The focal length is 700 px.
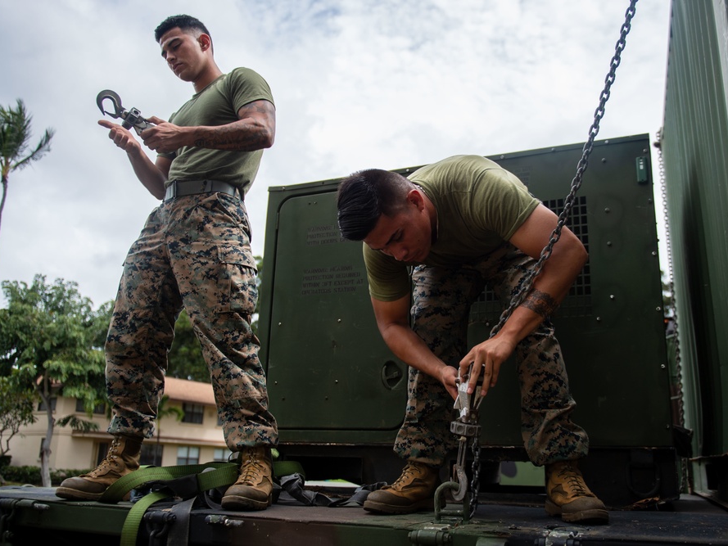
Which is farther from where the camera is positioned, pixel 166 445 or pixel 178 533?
pixel 166 445

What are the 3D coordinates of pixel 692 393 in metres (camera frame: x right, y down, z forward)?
(1.93, 0.71, 4.12)

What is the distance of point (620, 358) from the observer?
288 cm

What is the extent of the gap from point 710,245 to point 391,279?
1.31m

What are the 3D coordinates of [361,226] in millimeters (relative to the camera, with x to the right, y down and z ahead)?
(-8, -153, 2313)

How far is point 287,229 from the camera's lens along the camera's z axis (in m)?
3.77

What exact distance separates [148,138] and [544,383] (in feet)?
5.51

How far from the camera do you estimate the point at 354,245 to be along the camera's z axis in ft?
11.6

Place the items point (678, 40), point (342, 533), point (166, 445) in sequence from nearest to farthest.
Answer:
point (342, 533)
point (678, 40)
point (166, 445)

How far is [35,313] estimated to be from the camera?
22.5 m

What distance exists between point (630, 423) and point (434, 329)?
916 millimetres

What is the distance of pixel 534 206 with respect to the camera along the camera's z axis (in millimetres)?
2293

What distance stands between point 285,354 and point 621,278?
1650 millimetres

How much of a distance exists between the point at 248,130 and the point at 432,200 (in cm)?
78

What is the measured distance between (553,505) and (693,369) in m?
2.06

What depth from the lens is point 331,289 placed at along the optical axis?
356 cm

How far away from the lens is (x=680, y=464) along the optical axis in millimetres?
4964

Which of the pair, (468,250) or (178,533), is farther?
(468,250)

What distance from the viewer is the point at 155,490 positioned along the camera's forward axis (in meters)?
2.41

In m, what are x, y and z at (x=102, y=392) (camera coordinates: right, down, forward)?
(-8.47, 3.88, 22.99)

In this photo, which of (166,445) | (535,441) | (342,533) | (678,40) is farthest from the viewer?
(166,445)

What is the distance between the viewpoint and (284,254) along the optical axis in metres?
3.73

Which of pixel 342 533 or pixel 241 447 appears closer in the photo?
pixel 342 533
